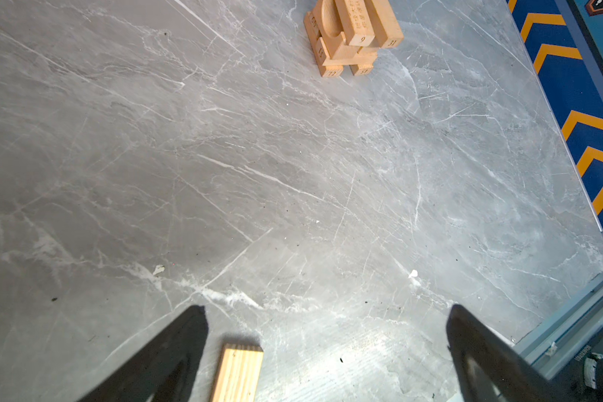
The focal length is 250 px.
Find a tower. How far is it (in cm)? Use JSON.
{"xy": [350, 28], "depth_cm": 24.4}
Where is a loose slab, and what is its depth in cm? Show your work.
Position in the image: (236, 375)
Endpoints: (217, 371), (258, 380)
Size in the image = sqrt((258 - 217)^2 + (380 - 371)^2) = 42 px
Real size ≈ 3.1 cm
Depth = focal length * real size / size in the image = 250 * 3.1 / 42 = 18.5 cm
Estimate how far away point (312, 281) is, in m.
0.237
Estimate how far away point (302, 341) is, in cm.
22.1
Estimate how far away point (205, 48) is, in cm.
25.3
